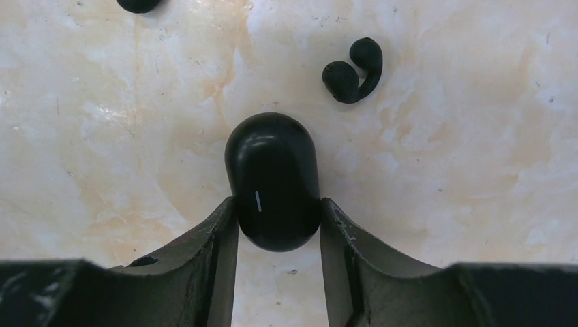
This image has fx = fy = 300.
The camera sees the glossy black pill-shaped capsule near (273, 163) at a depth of 120 millimeters.
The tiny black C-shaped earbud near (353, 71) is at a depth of 121 millimeters.
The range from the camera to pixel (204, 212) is 153 millimeters.
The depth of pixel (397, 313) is 53 millimeters.
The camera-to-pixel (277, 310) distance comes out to 182 millimeters.
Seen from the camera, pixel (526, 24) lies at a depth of 127 millimeters.
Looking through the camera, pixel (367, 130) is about 141 millimeters away.
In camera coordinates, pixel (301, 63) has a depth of 128 millimeters.
